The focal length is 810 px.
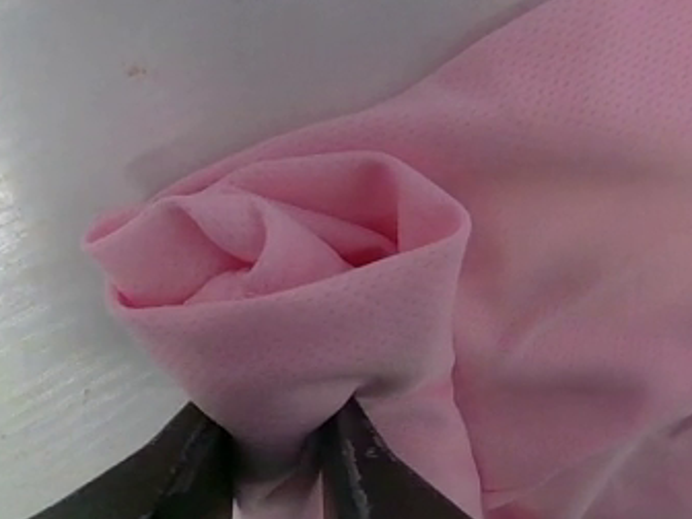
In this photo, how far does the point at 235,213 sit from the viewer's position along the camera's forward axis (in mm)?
125

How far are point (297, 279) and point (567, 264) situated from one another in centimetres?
6.0

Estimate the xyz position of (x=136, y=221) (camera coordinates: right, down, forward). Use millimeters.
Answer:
(-33, -6, 125)

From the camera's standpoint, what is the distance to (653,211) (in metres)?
0.157

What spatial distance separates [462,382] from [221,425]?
2.33 inches

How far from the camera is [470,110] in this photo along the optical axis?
5.18 inches

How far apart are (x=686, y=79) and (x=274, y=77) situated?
7.0cm

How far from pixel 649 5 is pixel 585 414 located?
0.299ft

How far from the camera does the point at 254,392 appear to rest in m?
0.127

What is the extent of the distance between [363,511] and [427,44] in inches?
2.89

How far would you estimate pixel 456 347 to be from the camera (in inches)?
6.38

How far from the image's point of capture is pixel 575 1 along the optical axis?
128mm

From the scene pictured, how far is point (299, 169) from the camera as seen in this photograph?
12.8cm

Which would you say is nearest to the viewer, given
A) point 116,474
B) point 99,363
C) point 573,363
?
point 116,474

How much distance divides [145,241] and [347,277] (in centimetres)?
3.2

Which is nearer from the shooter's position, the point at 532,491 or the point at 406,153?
the point at 406,153

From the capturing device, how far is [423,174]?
5.36 inches

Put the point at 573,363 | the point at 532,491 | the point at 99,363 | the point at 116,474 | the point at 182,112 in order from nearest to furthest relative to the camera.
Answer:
the point at 116,474 < the point at 182,112 < the point at 99,363 < the point at 573,363 < the point at 532,491

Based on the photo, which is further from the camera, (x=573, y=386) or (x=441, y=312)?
(x=573, y=386)

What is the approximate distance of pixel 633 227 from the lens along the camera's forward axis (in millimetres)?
158

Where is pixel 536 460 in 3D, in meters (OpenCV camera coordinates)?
(0.044, 0.046, 0.185)

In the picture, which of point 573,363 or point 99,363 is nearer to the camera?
point 99,363

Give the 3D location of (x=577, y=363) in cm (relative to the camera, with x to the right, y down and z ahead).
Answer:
(4.9, 2.2, 17.3)
